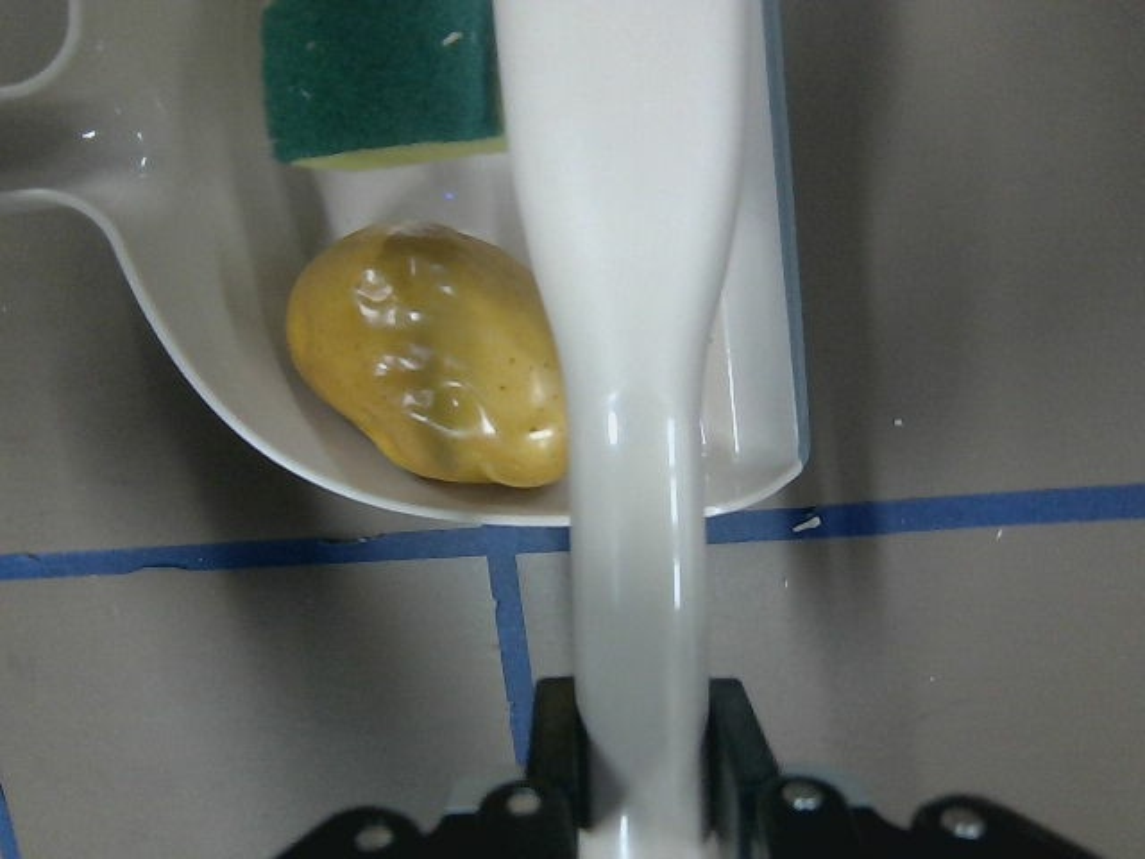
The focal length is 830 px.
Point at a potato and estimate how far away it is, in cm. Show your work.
Location: (419, 331)
Edge pixels: (426, 224), (426, 476)
Apparent span = 476 − 224 = 252 px
Physical span ≈ 6.9 cm
Distance = focal length × physical span ÷ apparent span = 830 × 6.9 ÷ 252 = 22.7 cm
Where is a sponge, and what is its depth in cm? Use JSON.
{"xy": [371, 81], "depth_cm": 17.0}
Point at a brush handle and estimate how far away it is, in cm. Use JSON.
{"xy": [621, 90], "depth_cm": 12.7}
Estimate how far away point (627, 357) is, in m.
0.131
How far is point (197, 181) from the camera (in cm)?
24.2
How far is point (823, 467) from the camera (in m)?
0.246
